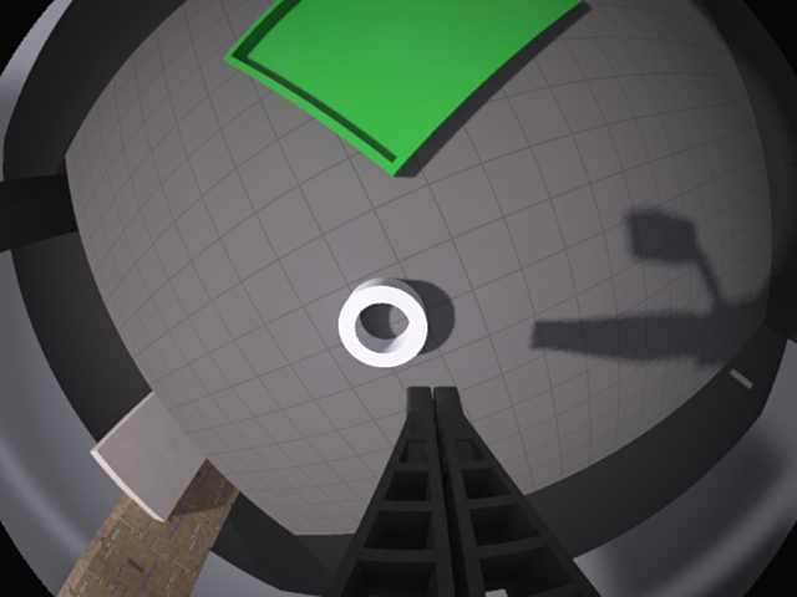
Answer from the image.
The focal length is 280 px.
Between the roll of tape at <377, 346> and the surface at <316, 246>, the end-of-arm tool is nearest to the roll of tape.
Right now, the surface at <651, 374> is 250 millimeters from the gripper tips.
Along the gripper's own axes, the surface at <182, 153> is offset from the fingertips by 171 millimeters to the left, 129 millimeters up and 76 millimeters forward.
